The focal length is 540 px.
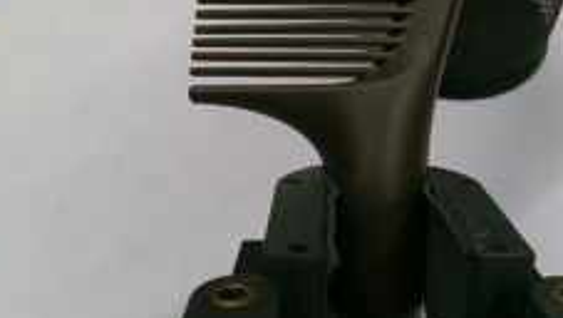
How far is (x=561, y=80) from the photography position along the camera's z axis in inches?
8.64

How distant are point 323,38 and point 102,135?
14.7 centimetres

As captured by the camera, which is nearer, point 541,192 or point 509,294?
point 509,294

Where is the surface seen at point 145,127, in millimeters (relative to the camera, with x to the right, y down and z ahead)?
(-53, -12, 222)

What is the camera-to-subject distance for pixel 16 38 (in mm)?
262

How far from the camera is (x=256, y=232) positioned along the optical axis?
18.8cm

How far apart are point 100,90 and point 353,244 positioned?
17.3 cm

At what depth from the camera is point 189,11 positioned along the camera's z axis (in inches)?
10.43

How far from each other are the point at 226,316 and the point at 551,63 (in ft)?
0.69

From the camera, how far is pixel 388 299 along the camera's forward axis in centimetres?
9.1

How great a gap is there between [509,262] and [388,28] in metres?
0.05

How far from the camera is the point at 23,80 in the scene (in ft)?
0.80

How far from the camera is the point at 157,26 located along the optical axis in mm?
260

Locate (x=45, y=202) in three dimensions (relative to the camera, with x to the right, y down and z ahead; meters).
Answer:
(-0.085, 0.016, 0.204)

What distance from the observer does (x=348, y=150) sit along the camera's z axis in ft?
0.31

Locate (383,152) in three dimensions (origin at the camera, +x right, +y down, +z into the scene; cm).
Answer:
(1.8, -0.1, 9.4)

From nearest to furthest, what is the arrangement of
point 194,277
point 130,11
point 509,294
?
point 509,294 < point 194,277 < point 130,11

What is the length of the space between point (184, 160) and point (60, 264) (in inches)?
2.23

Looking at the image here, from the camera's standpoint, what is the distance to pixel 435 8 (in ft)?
0.31

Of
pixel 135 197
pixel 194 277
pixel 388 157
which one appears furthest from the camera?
pixel 135 197

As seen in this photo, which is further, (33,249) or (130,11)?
(130,11)

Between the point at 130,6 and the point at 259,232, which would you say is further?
the point at 130,6

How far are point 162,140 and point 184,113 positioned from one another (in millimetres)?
16
